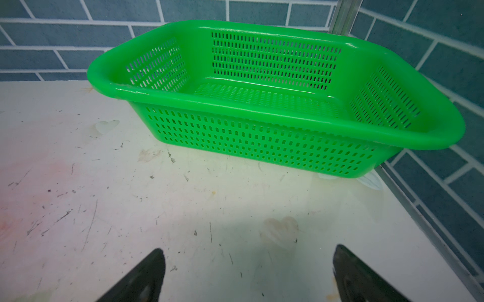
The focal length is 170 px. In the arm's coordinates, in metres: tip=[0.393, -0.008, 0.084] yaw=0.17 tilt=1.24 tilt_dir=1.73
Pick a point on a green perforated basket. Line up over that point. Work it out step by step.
Green perforated basket: pixel (316, 102)
Where the gripper would land: (239, 281)
Error right in the image ~ 0.147 m
Error up in the image ~ 0.273 m
Image right, in the arm's axes = (cos(yaw), sin(yaw)) = (cos(0.17), sin(0.17)) = (0.986, 0.169)
Image up, in the arm's axes = (-sin(yaw), cos(yaw)) = (-0.169, 0.986)
Move = error right * image right + error up * image up = 0.147 * (0.986, 0.169) + 0.273 * (-0.169, 0.986) = (0.099, 0.294) m
New position = tip + move = (0.393, -0.008) + (0.099, 0.294) = (0.492, 0.286) m
Distance to move = sqrt(0.099**2 + 0.294**2) = 0.310 m
Lined up already (within 0.02 m)? 0.310 >= 0.02, so no
